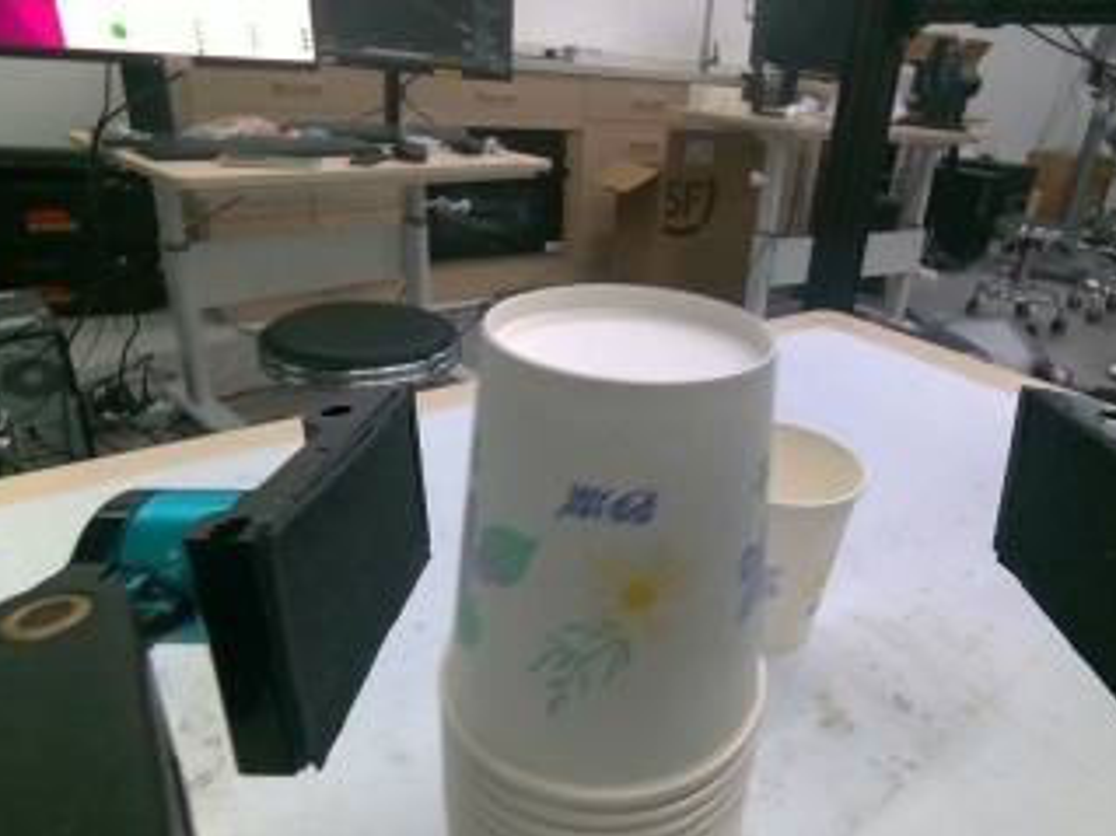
**Question:** What's the span of the paper cup at (603, 655) along its longest direction (meters)? Answer in a sentence.
**Answer:** From one end to the other, the paper cup at (603, 655) is roughly 0.10 m.

**Question:** For my lab report, what is the width of the paper cup at (603, 655) (meters)? Answer in a sentence.
**Answer:** A gripper closing on the paper cup at (603, 655) needs an opening of about 0.05 m.

**Question:** How far does the paper cup at (603, 655) sit from the cardboard box at (687, 201) (meters)? Answer in a sentence.
**Answer:** Measured point to point, the cardboard box at (687, 201) and the paper cup at (603, 655) are 2.57 m apart.

